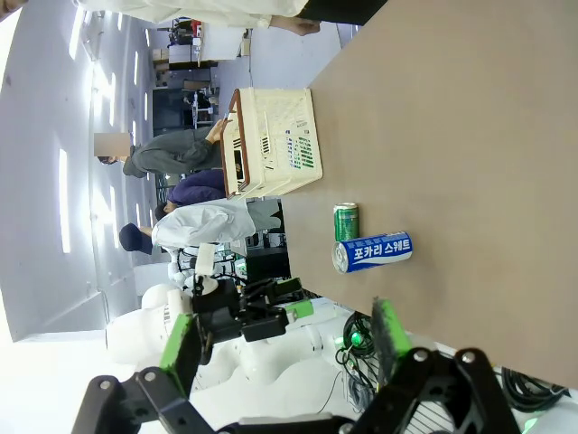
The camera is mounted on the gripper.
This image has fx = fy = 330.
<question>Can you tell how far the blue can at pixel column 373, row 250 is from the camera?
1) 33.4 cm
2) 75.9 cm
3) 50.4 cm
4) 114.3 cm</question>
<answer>3) 50.4 cm</answer>
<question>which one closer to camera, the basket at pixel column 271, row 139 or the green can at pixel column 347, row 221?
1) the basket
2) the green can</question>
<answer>2) the green can</answer>
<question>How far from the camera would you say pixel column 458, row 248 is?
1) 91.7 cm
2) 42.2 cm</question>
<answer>2) 42.2 cm</answer>
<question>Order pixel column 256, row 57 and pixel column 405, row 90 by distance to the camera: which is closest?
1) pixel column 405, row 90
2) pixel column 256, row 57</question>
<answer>1) pixel column 405, row 90</answer>
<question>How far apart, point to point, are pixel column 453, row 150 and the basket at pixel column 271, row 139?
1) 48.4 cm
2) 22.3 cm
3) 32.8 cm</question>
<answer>1) 48.4 cm</answer>
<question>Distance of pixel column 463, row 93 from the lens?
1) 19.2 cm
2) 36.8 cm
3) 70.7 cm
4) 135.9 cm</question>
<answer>2) 36.8 cm</answer>
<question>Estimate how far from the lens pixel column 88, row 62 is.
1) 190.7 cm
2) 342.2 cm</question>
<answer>2) 342.2 cm</answer>
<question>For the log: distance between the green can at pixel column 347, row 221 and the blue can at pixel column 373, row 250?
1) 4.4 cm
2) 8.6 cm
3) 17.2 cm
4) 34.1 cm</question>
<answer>3) 17.2 cm</answer>
